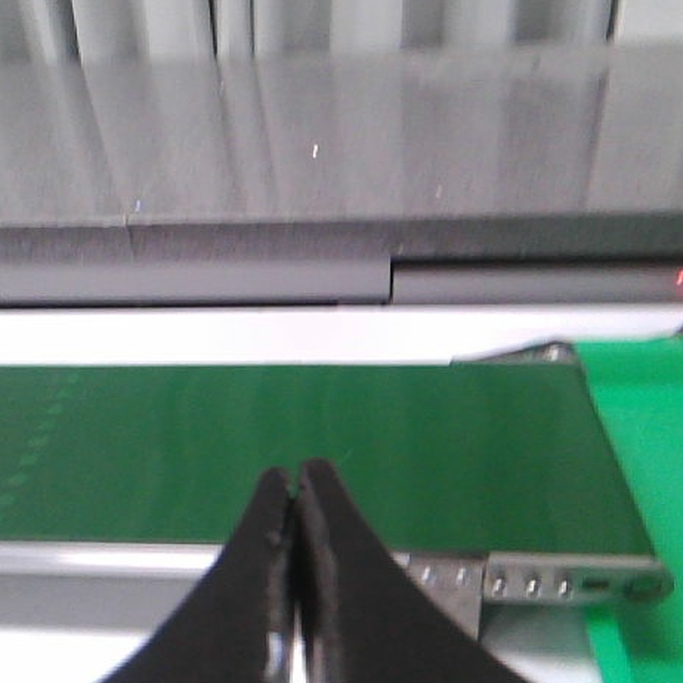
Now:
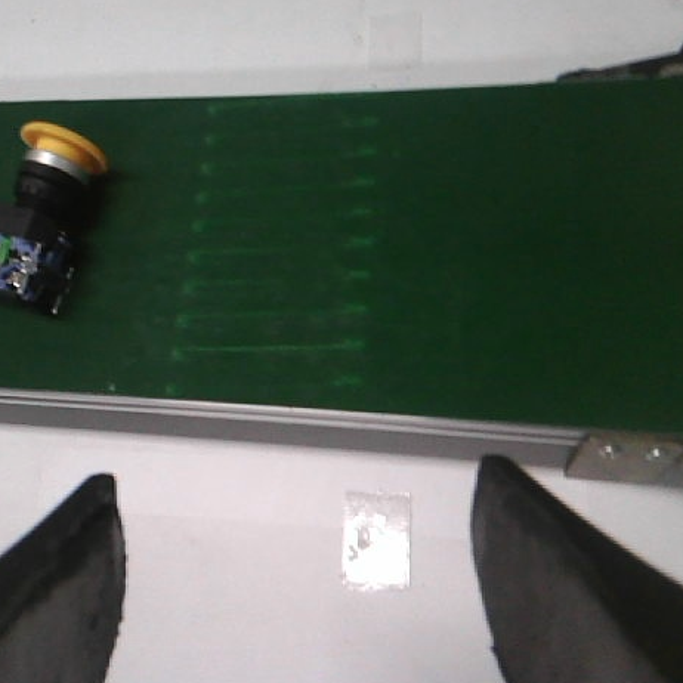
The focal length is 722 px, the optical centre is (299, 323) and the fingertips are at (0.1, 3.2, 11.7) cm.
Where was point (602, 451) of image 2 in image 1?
[423, 574]
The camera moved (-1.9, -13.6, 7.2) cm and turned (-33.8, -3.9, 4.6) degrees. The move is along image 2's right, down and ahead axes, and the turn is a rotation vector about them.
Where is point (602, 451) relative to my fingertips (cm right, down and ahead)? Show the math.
In image 1: (423, 574)
Lens distortion: small
Without the rotation = (423, 574) rotated by (33.8, 3.9, -4.6) degrees = (475, 122)
Shift in y = 122 - 451 = -329 px
Pixels from centre = 122 - 323 = -201 px
Depth = (focal length × move down - pixels from centre × move ahead) / shift = (722 × (-13.6) - (-201) × 7.2) / (-329) = (-9819.2 - (-1447.2)) / (-329) = -8372 / (-329) = 25.4 cm
Right of the camera = (x - centre x) × depth / focal length = (602 - 299) × 25.4 / 722 = 10.7 cm
Down from the camera = (y - centre y) × depth / focal length = (451 - 323) × 25.4 / 722 = 4.5 cm
From the fingertips = (right, down, depth) - fingertips = (10.7, 4.5, 25.4) - (0.1, 3.2, 11.7) = (10.6, 1.3, 13.7) cm
Between the fingers? no
